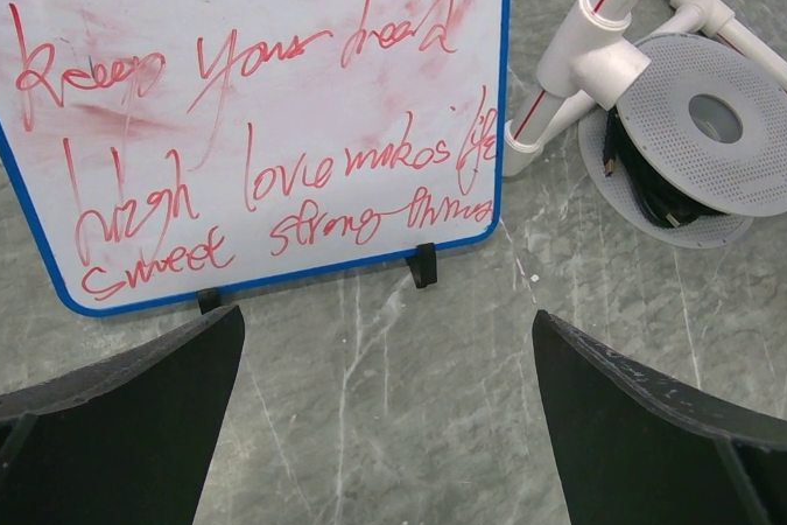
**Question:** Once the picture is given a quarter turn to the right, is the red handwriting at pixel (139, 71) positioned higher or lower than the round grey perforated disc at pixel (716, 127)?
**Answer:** higher

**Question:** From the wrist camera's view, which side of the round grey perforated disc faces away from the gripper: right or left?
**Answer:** right

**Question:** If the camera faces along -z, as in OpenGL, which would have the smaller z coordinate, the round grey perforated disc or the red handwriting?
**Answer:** the round grey perforated disc

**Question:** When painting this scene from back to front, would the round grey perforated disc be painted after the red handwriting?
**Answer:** no

